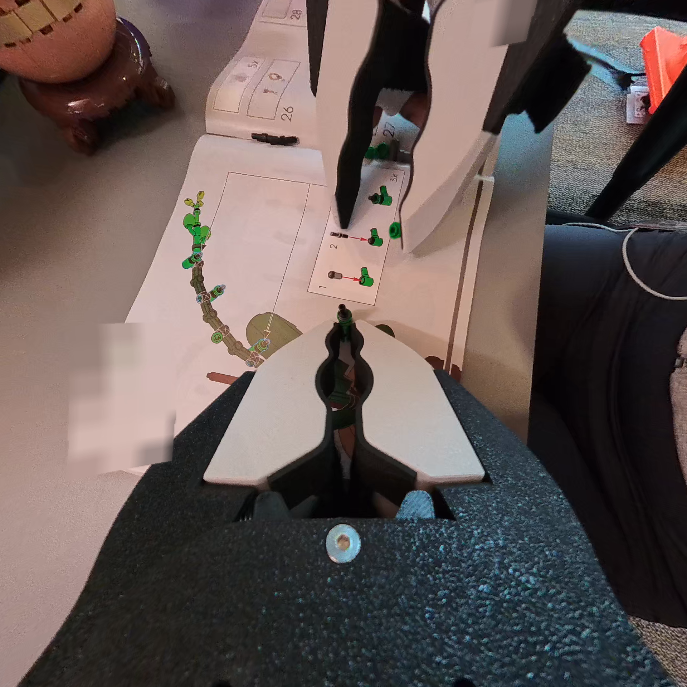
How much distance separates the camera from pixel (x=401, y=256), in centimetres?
15.4 cm
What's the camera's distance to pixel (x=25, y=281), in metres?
0.169 m
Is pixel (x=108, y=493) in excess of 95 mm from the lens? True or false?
True
